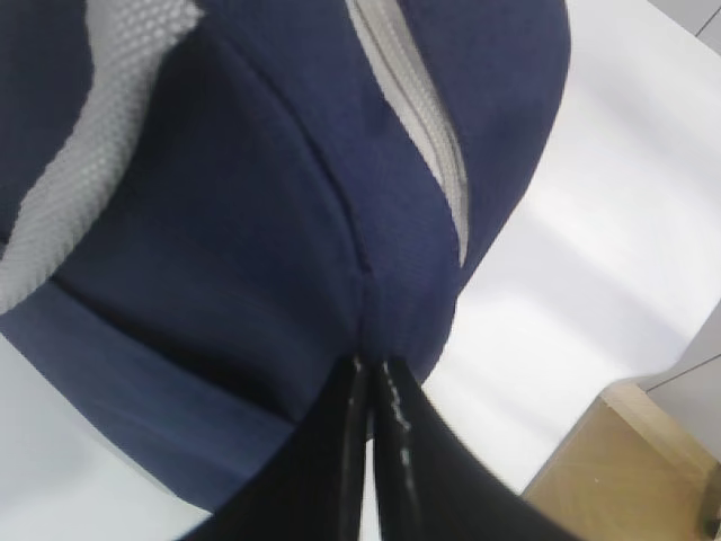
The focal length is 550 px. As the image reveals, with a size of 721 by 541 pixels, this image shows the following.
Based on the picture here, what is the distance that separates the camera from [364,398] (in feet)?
0.331

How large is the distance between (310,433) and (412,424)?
1.6cm

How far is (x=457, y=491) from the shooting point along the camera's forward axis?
0.071 meters

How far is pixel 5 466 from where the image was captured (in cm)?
16.8

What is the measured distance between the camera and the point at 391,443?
8.6 cm

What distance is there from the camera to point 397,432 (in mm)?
87

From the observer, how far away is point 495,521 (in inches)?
2.51

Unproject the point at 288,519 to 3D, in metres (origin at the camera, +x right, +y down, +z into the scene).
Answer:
(-0.009, 0.031, 0.064)

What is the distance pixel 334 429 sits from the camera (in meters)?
0.087

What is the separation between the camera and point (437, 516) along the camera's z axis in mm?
65

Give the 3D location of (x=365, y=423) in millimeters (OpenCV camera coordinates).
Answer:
(0, 31, 101)

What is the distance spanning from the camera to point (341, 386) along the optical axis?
0.101 m

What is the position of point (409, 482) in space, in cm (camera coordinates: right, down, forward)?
(0.6, 3.0, 7.3)
